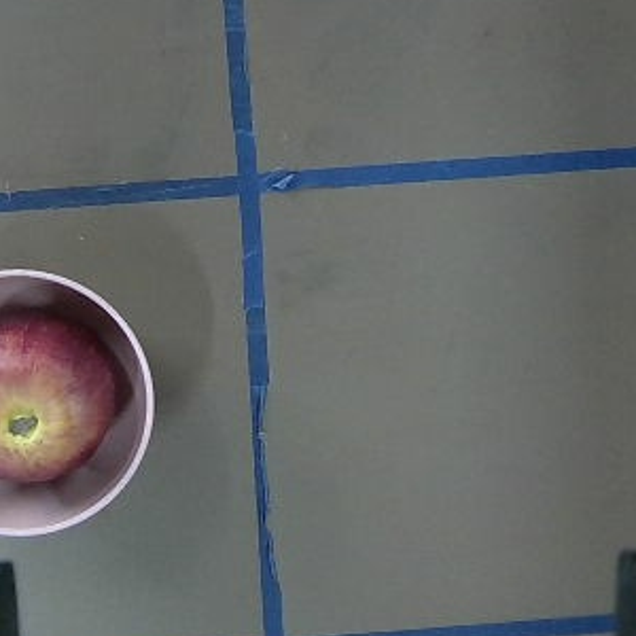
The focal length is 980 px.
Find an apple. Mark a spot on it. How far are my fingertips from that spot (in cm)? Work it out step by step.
Where the fingertips would meet: pixel (310, 580), depth ≈ 16.0 cm
Apple: pixel (32, 391), depth ≈ 42.3 cm
Ahead = object depth − fingertip depth = 42.3 − 16.0 = 26.3 cm
Right of the fingertips ≈ -9.9 cm
Down from the fingertips ≈ 1.3 cm
Total distance = √(ahead² + right² + down²) = √(26.3² + (-9.9)² + 1.3²) = 28.1 cm
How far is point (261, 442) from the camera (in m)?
0.497
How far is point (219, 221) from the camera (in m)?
0.489
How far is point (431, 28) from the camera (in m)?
0.484
